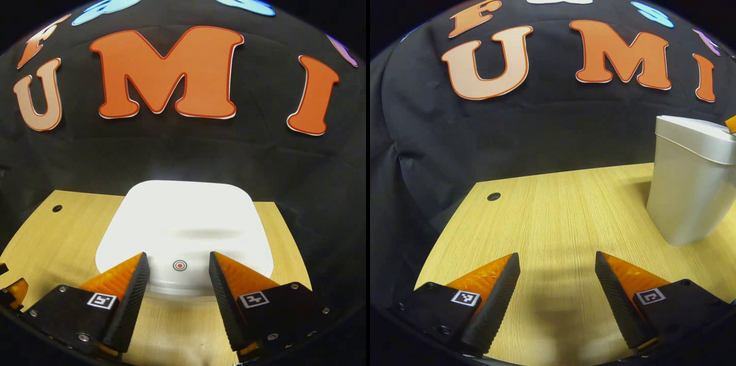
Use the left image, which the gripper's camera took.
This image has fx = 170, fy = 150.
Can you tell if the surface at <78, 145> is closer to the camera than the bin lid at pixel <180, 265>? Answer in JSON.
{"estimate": false}
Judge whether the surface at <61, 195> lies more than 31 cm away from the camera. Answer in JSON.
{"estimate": true}
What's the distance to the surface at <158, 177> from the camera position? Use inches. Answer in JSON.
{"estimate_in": 20.3}
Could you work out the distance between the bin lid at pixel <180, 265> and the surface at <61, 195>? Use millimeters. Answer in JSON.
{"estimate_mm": 778}
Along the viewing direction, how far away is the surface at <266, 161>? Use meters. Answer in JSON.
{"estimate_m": 0.444}
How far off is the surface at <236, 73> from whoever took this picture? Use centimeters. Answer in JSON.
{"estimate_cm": 26.2}
